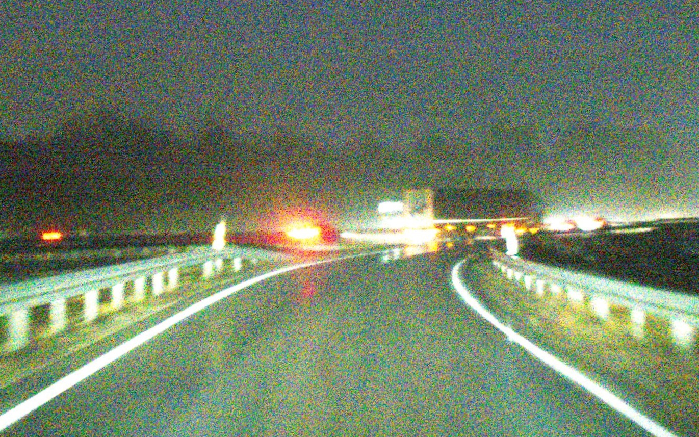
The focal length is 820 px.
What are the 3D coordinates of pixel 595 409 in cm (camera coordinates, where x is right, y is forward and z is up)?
(205, 687, -152)

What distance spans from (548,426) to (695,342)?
3.57m

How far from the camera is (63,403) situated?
6.80m

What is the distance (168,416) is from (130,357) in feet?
10.4

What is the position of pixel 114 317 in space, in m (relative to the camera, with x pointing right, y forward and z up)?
(-3.55, 12.47, -1.43)

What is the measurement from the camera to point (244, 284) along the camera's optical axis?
60.9ft

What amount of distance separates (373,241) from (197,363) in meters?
37.0

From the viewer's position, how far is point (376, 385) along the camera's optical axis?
774 centimetres

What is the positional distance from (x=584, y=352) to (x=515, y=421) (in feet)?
12.6

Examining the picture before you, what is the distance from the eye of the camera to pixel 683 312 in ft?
29.3

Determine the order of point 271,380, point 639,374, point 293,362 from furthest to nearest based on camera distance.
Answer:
1. point 293,362
2. point 639,374
3. point 271,380

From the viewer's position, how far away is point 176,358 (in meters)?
9.07

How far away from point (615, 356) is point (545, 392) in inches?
86.0

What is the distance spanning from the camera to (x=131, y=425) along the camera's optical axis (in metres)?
6.19

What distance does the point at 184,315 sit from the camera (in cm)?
1277

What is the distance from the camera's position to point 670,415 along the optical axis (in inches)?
269

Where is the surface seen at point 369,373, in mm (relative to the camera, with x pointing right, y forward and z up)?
(205, 8404, -1508)

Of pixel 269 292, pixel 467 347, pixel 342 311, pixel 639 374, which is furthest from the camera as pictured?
pixel 269 292

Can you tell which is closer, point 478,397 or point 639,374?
point 478,397

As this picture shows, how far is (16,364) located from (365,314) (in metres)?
6.31

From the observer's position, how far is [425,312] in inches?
541

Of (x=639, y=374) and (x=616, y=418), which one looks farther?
(x=639, y=374)
